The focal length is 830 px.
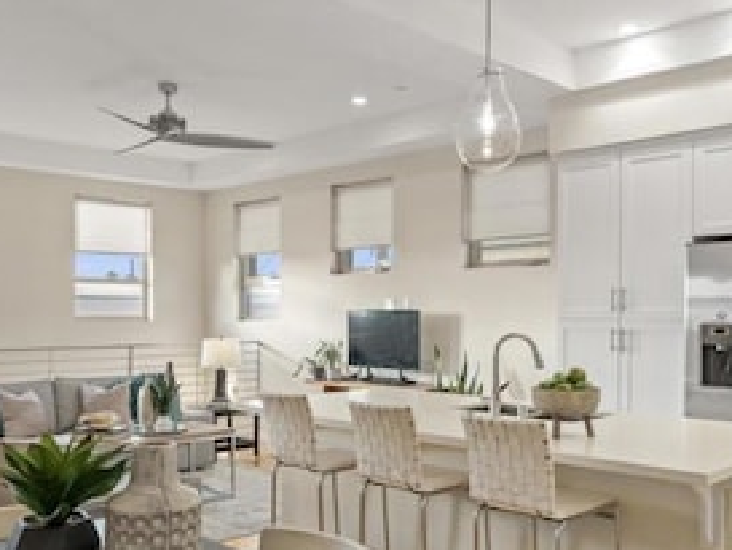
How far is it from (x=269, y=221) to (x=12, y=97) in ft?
9.44

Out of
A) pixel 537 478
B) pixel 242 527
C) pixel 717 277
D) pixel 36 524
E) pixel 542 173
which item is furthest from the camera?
pixel 542 173

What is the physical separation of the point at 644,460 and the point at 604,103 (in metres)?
3.02

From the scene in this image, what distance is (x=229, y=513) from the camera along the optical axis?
218 inches

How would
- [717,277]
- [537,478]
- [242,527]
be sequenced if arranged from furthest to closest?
[242,527] > [717,277] > [537,478]

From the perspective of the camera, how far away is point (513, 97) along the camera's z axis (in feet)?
17.5

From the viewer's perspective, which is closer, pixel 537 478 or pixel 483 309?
pixel 537 478

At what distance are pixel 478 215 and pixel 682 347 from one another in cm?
236

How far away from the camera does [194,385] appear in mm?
9234

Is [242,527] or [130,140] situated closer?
[242,527]

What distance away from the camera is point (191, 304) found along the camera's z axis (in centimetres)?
937

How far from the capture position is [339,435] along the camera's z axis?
3.89 meters

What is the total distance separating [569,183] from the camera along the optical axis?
5238mm

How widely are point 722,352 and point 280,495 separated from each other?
2.45 metres

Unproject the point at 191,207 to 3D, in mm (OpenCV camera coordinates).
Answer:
(-1911, -720, 9417)

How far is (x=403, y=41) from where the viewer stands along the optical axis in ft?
14.1

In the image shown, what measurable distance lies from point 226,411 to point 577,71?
418 centimetres

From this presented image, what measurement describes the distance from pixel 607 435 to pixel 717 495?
51 centimetres

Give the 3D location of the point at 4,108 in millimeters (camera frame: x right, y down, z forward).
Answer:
(-2790, -1269, 6725)

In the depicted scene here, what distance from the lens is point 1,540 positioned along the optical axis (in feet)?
7.26

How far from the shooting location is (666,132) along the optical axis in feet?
15.4

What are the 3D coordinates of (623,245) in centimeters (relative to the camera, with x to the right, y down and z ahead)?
(156, -17, 495)

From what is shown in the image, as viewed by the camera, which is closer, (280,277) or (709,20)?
(709,20)
